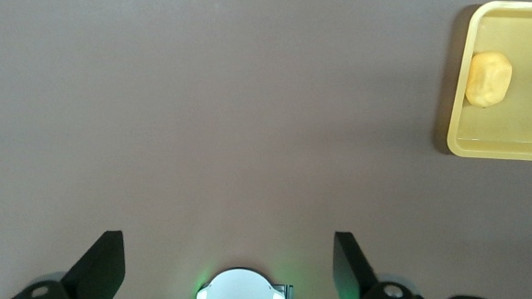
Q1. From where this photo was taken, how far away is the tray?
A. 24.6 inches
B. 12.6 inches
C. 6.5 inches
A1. A. 24.6 inches

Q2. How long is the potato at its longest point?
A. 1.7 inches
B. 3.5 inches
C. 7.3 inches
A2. B. 3.5 inches

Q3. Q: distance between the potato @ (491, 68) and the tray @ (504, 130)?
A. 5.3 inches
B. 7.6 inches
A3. A. 5.3 inches

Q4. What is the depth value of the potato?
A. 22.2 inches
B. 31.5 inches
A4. A. 22.2 inches

